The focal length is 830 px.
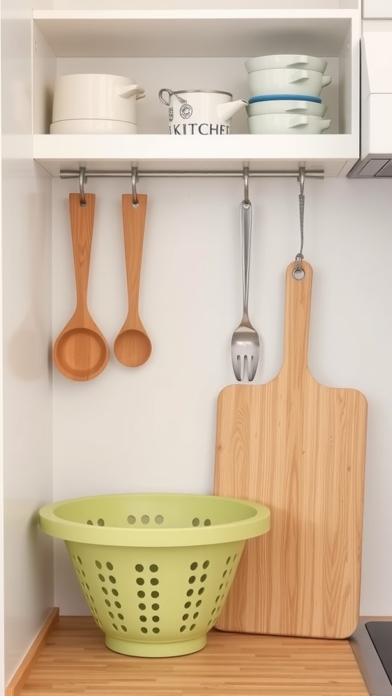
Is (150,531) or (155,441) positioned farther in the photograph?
(155,441)

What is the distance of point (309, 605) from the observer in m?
1.34

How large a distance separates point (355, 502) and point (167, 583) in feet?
1.17

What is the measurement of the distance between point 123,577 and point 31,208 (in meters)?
0.55

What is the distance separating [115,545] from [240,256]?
546mm

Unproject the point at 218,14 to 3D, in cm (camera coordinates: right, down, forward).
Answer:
(3, -49, 123)

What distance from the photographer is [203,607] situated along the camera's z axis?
1195 mm

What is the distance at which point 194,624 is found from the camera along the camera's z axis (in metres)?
1.20

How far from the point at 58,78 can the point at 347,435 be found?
2.38 ft

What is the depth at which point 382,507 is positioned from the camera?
140 centimetres

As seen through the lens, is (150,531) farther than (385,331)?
No

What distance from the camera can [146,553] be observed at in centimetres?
114

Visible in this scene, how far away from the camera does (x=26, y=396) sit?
1200 millimetres

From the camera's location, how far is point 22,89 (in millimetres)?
1177

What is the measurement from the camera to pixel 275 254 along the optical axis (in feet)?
4.60

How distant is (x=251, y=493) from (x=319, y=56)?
2.43 ft

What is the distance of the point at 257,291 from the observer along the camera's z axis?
4.61 feet

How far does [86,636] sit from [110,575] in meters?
0.21

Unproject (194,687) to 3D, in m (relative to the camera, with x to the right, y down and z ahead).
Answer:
(0.00, 0.46, 1.11)

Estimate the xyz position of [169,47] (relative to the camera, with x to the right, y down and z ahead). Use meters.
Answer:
(-0.04, -0.49, 1.35)
